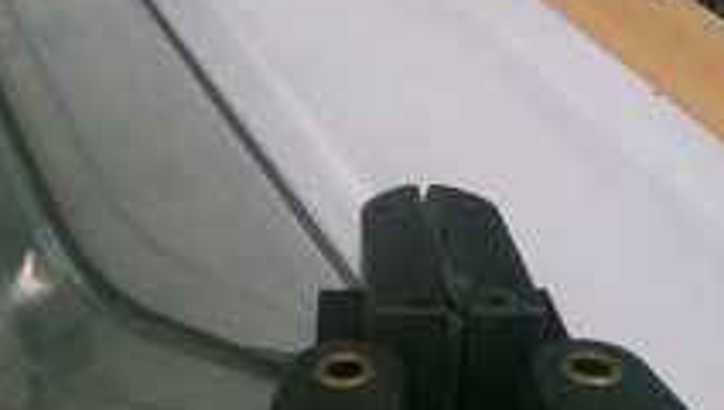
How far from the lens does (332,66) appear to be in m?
0.310

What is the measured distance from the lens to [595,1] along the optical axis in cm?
38.8

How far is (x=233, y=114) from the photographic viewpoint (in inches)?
11.48

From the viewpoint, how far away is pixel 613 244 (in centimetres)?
25.9

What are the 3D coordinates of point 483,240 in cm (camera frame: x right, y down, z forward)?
(1.5, 0.5, 9.5)

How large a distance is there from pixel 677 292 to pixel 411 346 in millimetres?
196

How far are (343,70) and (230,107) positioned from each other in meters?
0.050

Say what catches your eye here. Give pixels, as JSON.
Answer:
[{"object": "lid", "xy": [100, 134]}]

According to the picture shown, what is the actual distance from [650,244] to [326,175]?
11.7 centimetres

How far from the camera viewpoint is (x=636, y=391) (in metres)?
0.069

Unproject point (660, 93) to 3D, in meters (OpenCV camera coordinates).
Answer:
(0.139, -0.052, 0.345)

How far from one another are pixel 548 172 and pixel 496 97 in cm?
4.3

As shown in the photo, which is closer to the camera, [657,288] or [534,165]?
[657,288]

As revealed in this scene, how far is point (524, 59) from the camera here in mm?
321

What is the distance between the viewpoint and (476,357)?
80 mm

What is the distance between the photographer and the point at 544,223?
0.863ft

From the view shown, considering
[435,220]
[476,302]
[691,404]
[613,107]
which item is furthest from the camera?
[613,107]

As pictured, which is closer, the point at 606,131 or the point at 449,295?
the point at 449,295
